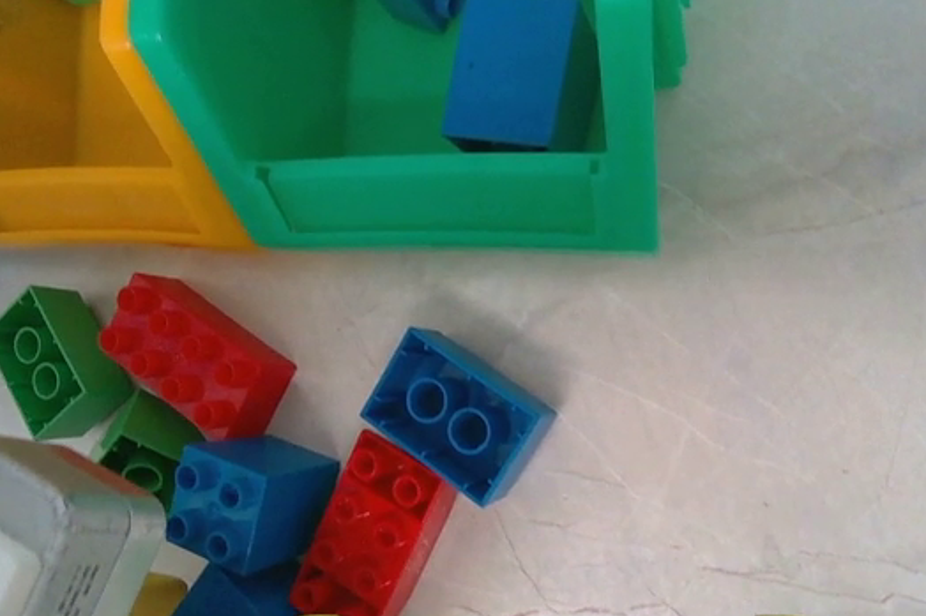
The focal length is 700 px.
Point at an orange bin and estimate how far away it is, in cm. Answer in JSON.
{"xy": [87, 154], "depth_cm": 26.4}
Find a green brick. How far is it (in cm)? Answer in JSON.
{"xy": [68, 387], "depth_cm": 25.0}
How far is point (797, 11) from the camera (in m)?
0.192
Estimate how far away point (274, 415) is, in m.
0.246
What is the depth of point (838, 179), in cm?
18.9
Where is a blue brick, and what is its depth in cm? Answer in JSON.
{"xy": [460, 415], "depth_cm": 20.1}
